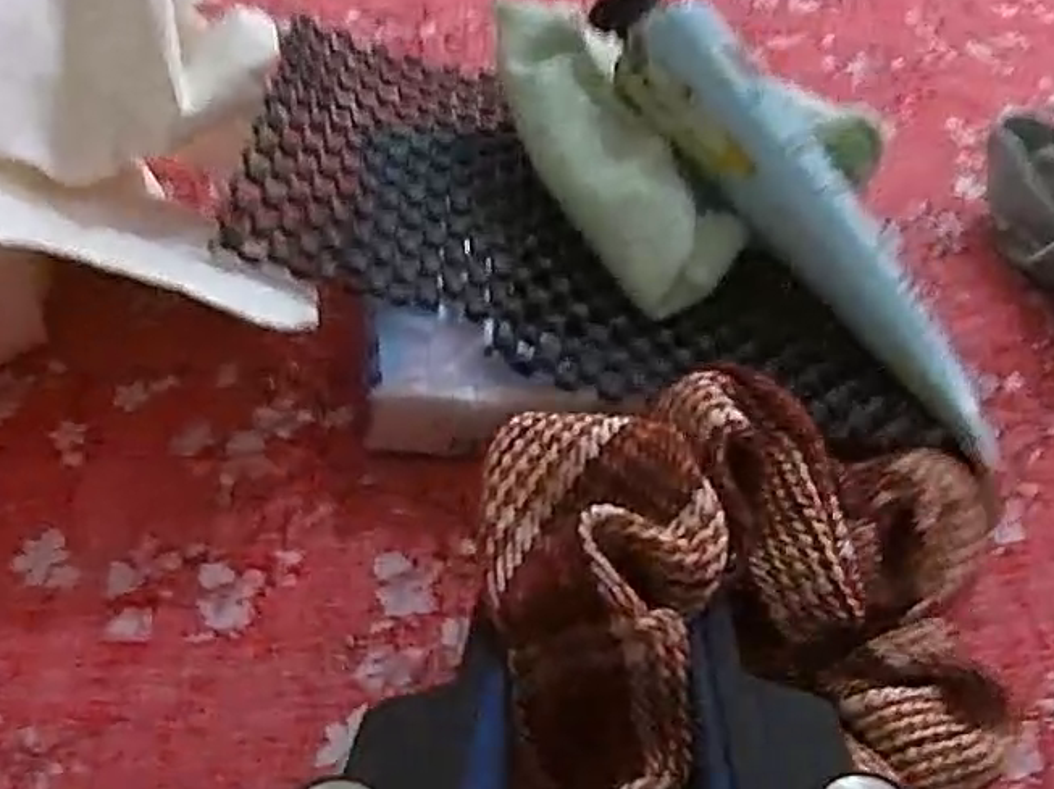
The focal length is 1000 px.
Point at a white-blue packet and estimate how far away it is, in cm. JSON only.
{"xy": [431, 386], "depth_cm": 15.7}
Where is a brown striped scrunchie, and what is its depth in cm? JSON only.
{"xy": [706, 523], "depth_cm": 11.5}
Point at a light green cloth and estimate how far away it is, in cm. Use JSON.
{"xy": [609, 152], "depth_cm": 17.5}
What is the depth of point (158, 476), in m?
0.161
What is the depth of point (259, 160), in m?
0.163
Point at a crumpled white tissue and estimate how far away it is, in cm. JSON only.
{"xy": [92, 120], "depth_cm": 14.6}
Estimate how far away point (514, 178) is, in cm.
18.9
